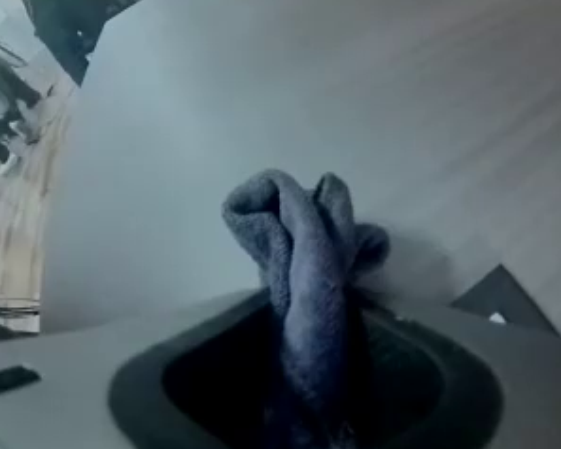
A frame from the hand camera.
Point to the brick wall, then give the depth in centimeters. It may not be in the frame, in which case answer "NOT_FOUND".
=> NOT_FOUND
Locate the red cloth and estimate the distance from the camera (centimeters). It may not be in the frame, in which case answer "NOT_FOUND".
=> NOT_FOUND
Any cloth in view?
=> Yes.
